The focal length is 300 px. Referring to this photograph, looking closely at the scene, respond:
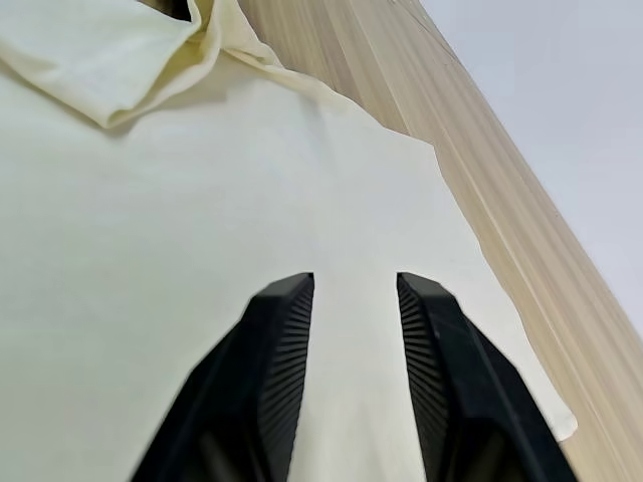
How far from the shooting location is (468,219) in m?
0.376

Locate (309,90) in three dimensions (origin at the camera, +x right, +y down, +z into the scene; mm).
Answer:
(-18, -152, 276)

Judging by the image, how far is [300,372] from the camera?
0.260 ft

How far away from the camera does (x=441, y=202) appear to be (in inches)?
13.66

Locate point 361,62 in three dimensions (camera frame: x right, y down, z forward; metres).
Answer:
(0.041, -0.260, 0.404)

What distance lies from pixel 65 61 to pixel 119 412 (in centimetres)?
15.8

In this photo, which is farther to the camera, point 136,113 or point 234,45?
point 234,45

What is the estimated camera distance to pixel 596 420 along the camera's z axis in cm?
31.3

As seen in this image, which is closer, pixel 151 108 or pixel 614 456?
pixel 151 108

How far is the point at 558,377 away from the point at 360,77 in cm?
40.2

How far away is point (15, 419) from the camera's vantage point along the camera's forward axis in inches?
3.12

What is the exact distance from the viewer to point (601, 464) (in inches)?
10.70

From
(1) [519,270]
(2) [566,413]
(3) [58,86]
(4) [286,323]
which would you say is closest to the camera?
(4) [286,323]

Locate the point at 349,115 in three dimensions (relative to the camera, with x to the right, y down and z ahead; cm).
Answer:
(1.9, -14.4, 30.8)

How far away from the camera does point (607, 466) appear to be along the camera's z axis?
27.8cm

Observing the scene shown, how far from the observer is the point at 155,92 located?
0.164 meters

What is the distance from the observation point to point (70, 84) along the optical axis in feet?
0.446

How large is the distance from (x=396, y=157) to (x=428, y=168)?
0.068 m

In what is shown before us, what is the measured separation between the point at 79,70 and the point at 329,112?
190 mm

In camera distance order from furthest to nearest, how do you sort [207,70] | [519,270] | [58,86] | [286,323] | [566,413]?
[519,270]
[566,413]
[207,70]
[58,86]
[286,323]

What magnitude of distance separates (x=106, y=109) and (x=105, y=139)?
0.049ft

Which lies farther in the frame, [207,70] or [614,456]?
[614,456]
